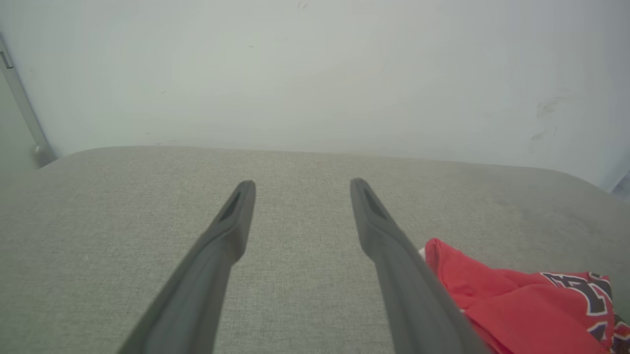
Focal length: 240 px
the spot at pixel column 52, row 210 depth (from camera) (mm): 263
the spot at pixel column 159, row 45 depth (from camera) (mm): 522
the spot at pixel column 512, row 134 depth (from camera) (mm): 709
the spot at pixel column 382, row 130 depth (from camera) (mm): 665
